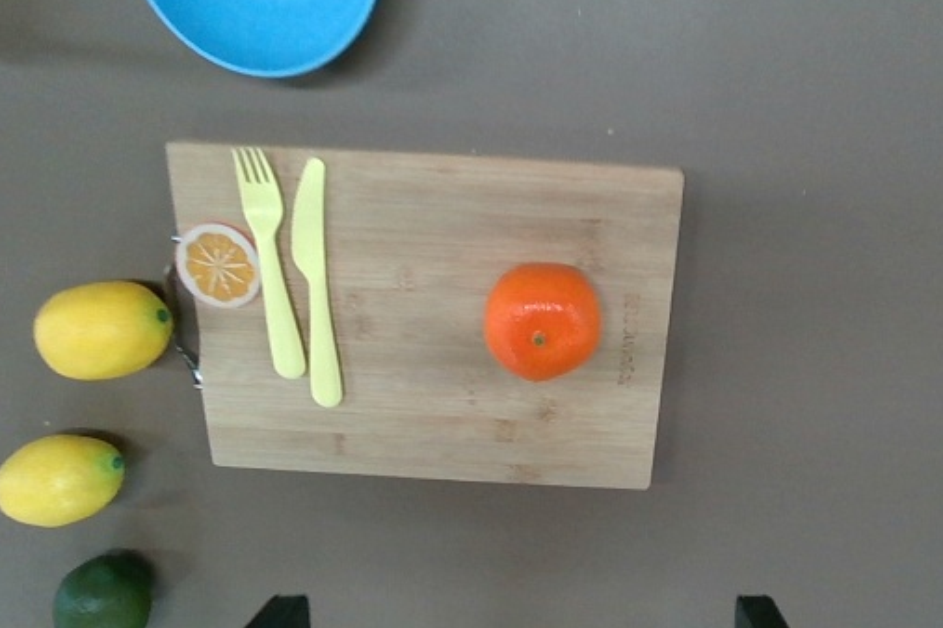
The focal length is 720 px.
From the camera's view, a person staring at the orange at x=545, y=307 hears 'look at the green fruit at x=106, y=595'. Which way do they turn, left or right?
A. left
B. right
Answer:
A.
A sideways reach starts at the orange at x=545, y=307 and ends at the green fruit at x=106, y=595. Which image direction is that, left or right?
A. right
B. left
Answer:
B.
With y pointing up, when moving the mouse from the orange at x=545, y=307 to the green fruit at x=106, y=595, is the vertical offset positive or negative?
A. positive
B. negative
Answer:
B.
